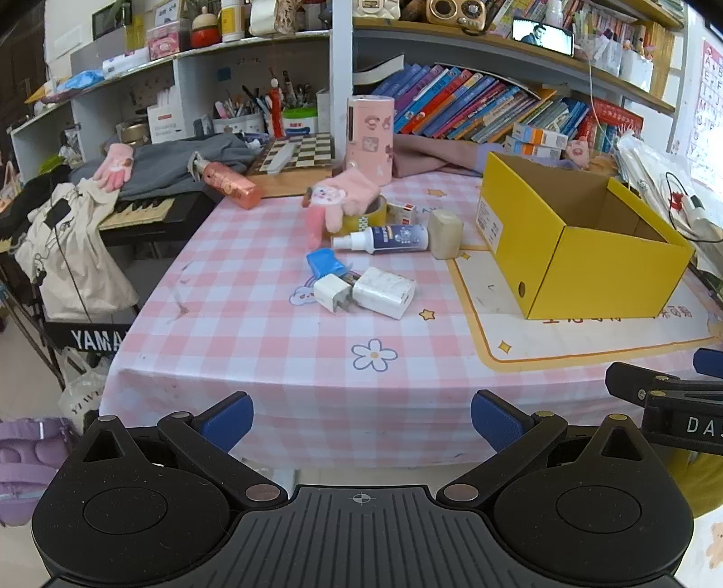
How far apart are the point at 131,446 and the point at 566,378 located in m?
0.327

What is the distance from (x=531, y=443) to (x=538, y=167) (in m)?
0.462

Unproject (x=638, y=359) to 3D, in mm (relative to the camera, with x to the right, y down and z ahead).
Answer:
(312, 69, 283)

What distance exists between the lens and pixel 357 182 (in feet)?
1.444

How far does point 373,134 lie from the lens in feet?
1.710

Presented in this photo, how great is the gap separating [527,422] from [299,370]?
0.704 feet

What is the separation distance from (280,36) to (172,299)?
0.585 m

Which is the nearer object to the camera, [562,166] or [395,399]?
[395,399]

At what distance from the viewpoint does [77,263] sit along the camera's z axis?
1.603 feet

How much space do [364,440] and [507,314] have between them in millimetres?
196

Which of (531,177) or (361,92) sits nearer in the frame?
(531,177)

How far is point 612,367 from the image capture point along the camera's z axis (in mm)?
144

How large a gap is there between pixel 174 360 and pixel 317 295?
155 millimetres

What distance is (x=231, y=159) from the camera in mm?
567

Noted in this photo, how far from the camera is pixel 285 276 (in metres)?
0.378

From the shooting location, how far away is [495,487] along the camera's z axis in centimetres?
5.9

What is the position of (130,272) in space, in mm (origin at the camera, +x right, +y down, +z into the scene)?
(-800, -87, 980)

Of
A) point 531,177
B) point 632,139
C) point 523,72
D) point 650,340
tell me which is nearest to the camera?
point 650,340

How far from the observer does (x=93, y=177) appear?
0.541 meters

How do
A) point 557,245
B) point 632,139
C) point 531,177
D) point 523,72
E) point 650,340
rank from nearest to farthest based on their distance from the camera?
point 557,245 < point 650,340 < point 531,177 < point 632,139 < point 523,72

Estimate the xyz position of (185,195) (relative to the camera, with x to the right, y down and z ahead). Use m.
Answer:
(-0.310, -0.178, 0.527)

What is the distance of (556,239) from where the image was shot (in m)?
0.267

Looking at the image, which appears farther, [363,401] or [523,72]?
[523,72]
